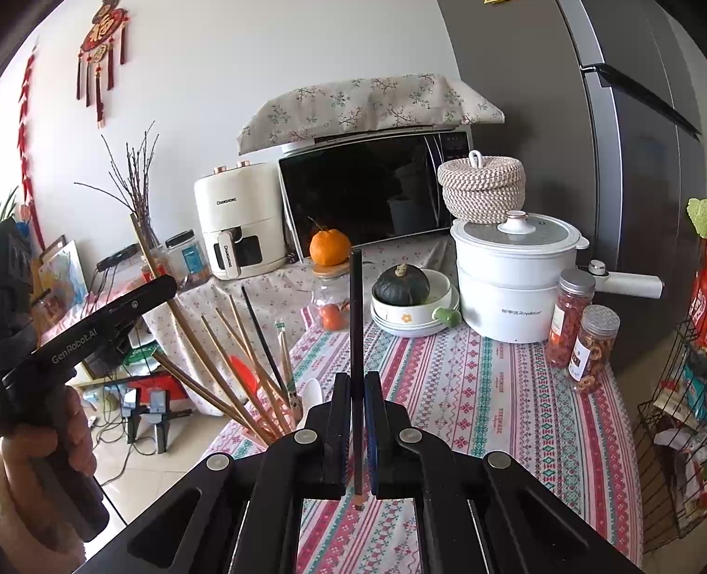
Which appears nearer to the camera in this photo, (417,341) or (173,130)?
(417,341)

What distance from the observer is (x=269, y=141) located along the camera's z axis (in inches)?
19.79

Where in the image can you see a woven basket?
[482,186]

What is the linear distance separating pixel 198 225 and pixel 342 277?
65.3 centimetres

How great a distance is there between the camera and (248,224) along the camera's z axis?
2.193ft

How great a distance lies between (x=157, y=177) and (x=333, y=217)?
0.716 meters

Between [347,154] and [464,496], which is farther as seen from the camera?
[347,154]

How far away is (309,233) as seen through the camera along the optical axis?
63.9 cm

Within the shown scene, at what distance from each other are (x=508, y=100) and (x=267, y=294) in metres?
0.854

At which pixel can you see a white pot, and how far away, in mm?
(515, 279), 364 mm

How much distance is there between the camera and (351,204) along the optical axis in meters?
0.629

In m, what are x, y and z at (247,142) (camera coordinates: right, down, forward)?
(-0.209, -0.290, 0.488)

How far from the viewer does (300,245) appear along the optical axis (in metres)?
0.646

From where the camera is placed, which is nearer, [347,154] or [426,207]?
[347,154]

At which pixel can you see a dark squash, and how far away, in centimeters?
(401,286), 49.4 centimeters

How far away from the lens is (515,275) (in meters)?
0.362

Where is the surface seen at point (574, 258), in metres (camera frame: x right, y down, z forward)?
(0.340, -0.052, 0.343)

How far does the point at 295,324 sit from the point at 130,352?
667mm

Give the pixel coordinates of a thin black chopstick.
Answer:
[356,316]

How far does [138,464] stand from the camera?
61.7cm

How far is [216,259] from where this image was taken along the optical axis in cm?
69.7
